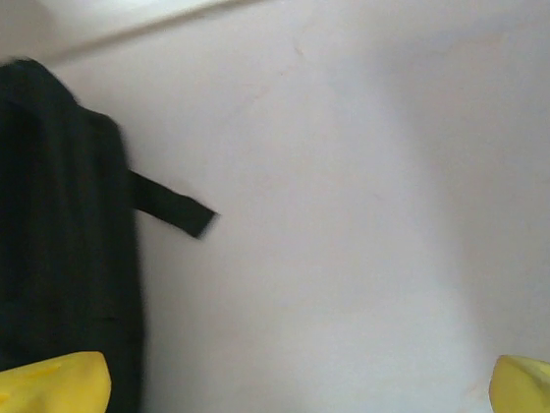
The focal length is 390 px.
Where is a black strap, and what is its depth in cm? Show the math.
Position in the image: (171, 206)
Edge pixels: (161, 219), (174, 192)
Size in pixels = √((174 − 161)² + (219 − 192)²) = 30 px
Physical size ≈ 2.4 cm
Depth = focal length × physical size / size in pixels = 390 × 2.4 / 30 = 31.2 cm
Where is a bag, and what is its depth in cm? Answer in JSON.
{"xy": [62, 294], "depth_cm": 22.3}
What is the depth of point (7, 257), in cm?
23.2
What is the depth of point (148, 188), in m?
0.31
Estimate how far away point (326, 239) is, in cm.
26.9
